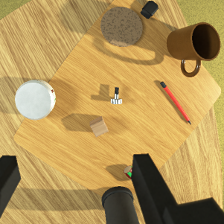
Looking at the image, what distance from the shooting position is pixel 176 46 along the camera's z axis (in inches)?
13.78

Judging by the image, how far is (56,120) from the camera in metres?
0.40

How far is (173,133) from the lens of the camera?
45.0cm

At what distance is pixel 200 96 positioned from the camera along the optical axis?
435 millimetres

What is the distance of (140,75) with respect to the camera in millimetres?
401

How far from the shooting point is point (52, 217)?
47.6 centimetres

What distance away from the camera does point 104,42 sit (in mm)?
372

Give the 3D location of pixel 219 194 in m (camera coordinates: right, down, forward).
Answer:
(0.406, 0.293, 0.550)

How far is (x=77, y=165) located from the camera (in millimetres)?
437

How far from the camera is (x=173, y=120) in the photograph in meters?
0.44

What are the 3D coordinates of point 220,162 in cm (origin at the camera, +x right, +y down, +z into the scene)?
(35.2, 15.5, 50.5)
